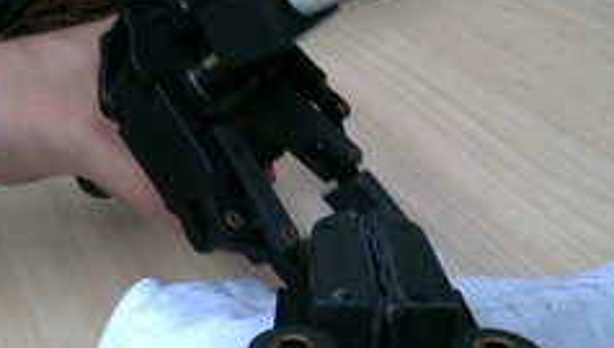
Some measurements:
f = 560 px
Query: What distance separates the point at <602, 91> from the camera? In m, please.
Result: approximately 0.353m
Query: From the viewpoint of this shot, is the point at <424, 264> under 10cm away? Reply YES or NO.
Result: YES
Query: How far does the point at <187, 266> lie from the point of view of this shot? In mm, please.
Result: approximately 269mm
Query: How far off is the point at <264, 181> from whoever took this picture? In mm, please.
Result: approximately 189mm
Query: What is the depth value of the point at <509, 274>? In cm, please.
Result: approximately 25.7cm
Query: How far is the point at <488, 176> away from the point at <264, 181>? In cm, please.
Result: approximately 16.0cm
